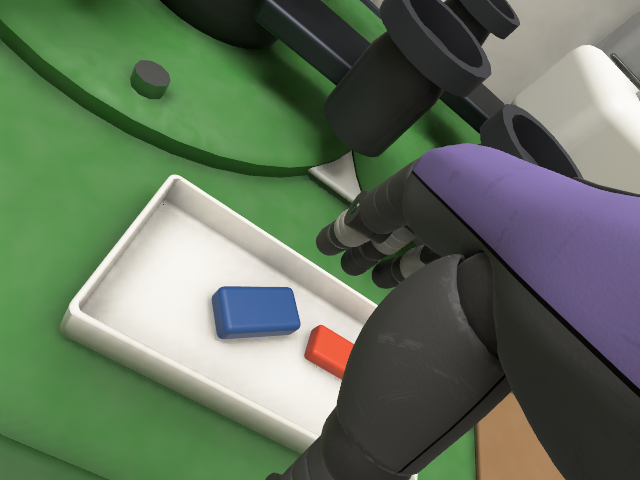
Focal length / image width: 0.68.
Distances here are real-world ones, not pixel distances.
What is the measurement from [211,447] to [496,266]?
0.380 metres

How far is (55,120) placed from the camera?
45.8 cm

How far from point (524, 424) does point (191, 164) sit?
1.941 ft

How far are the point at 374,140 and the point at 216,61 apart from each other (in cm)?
24.7

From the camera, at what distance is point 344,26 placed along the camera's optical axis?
61.8 centimetres

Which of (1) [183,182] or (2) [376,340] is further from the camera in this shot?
(1) [183,182]

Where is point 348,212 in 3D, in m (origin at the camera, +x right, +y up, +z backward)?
(0.011, 0.011, -0.175)

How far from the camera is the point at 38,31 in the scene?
18.08 inches

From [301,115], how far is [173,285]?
1.130ft

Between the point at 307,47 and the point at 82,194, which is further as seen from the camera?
the point at 307,47

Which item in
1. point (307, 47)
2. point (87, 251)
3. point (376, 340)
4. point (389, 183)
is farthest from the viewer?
point (307, 47)

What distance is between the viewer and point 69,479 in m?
0.304

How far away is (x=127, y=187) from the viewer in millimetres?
468

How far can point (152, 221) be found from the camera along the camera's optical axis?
0.458 m

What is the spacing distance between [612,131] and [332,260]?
15.81 inches

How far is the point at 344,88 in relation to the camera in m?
0.554

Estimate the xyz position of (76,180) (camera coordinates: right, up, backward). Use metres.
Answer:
(-0.244, 0.060, -0.438)

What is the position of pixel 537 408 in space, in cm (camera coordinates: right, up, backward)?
(3.2, -2.5, -6.5)

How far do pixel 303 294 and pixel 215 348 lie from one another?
13.5cm

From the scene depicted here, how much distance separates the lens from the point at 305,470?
0.348 feet

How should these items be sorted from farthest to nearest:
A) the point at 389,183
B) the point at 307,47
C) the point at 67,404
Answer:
1. the point at 307,47
2. the point at 67,404
3. the point at 389,183

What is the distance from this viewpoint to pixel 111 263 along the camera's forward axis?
377 millimetres

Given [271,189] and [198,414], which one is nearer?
[198,414]
